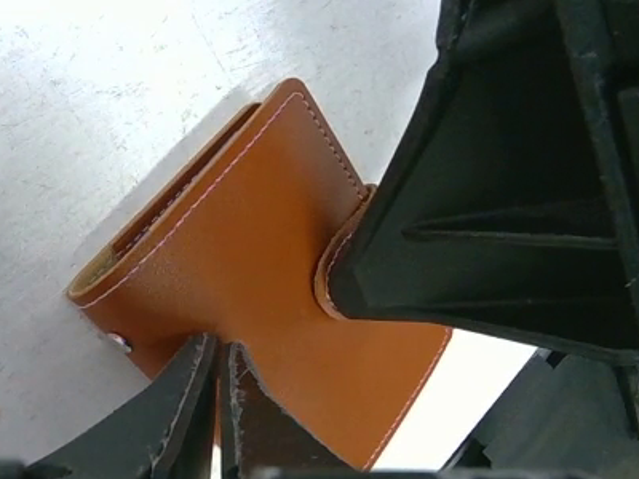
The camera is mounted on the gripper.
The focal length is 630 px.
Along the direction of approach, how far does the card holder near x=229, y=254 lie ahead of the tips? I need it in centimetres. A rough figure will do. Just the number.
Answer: 2
